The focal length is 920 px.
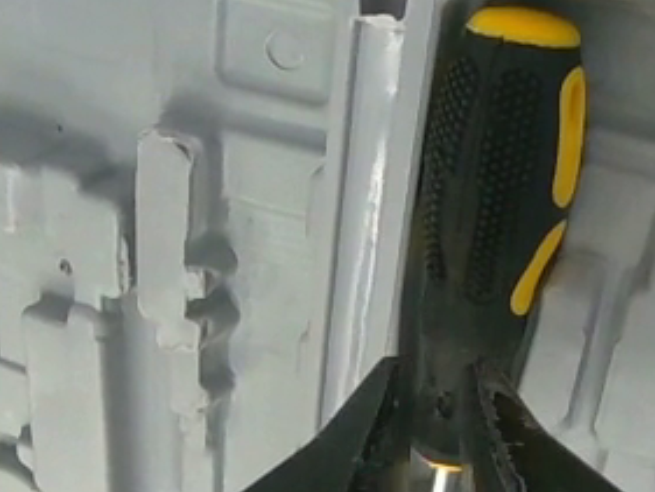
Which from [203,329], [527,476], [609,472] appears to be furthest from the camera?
[203,329]

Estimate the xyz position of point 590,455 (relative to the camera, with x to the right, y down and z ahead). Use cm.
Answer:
(5.2, 4.2, 17.5)

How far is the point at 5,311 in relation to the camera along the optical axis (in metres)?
0.24

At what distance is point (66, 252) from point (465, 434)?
0.12m

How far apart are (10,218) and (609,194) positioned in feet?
0.43

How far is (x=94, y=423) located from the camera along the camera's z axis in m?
0.23

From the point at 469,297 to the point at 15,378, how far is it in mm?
135

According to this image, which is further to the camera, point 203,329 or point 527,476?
point 203,329

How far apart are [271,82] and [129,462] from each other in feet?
0.37

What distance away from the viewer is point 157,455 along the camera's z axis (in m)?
0.24

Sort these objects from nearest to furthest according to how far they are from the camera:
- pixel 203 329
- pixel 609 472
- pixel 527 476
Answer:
pixel 527 476
pixel 609 472
pixel 203 329

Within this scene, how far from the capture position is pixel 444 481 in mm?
185

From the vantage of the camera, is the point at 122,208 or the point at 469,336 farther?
the point at 122,208

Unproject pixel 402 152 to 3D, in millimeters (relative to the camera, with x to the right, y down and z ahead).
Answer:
(13, -16, 157)

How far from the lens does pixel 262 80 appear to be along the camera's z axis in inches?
7.20

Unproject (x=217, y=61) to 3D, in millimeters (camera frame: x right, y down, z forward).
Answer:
(-21, -37, 188)

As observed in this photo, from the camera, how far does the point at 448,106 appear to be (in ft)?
0.48

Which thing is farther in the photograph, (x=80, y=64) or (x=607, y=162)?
(x=80, y=64)

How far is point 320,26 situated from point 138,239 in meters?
0.06

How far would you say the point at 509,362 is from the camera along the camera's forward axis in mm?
161

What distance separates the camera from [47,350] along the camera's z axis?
219mm

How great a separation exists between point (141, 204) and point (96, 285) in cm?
2.6

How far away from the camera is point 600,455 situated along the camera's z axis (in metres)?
0.17
